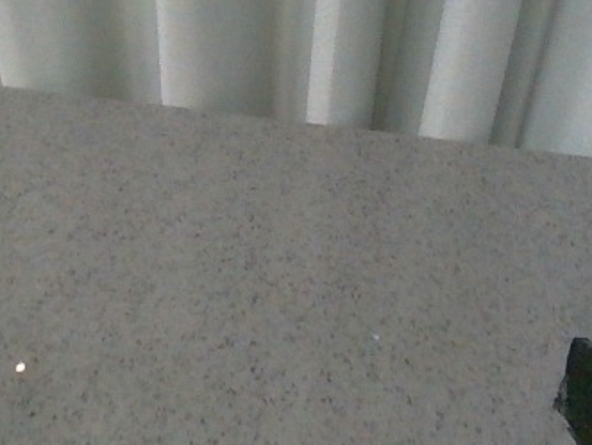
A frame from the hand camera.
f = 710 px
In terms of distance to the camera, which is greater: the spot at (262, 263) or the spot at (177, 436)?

the spot at (262, 263)

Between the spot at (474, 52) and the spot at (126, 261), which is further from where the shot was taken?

the spot at (474, 52)

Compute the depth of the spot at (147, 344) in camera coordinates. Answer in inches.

14.2 inches

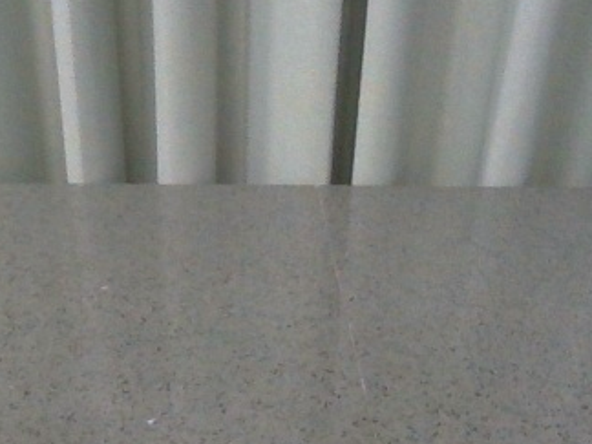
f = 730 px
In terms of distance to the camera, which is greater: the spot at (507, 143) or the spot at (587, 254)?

the spot at (507, 143)

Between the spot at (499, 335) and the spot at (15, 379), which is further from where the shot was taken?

the spot at (499, 335)

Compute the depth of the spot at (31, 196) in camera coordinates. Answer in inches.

24.4 inches

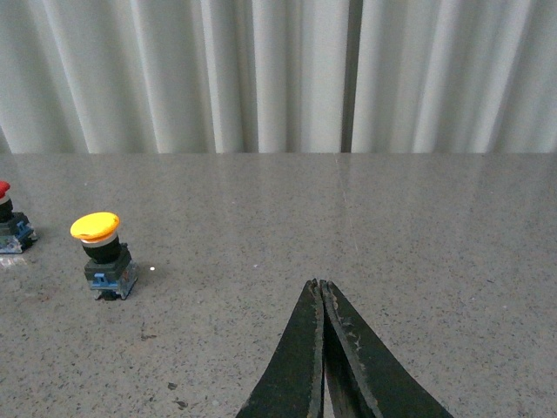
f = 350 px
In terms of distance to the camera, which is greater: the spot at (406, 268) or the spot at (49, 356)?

the spot at (406, 268)

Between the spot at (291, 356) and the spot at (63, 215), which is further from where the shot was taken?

the spot at (63, 215)

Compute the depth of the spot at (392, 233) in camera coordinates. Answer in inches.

16.6 inches

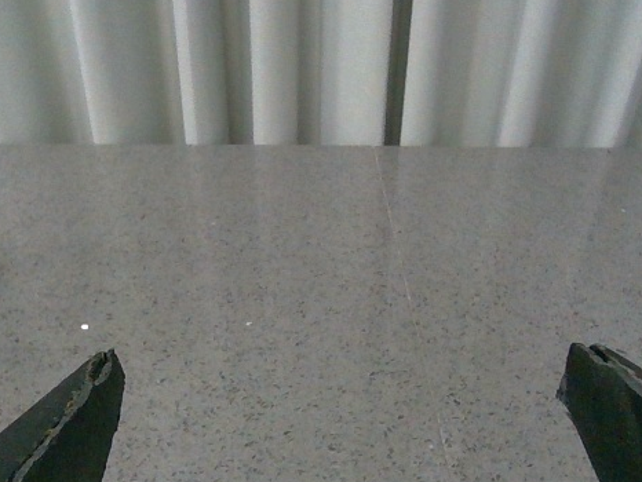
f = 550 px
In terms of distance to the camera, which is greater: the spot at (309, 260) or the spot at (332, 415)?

the spot at (309, 260)

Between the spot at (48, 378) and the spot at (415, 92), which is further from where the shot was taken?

the spot at (415, 92)

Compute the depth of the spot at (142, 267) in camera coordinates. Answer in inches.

16.5 inches

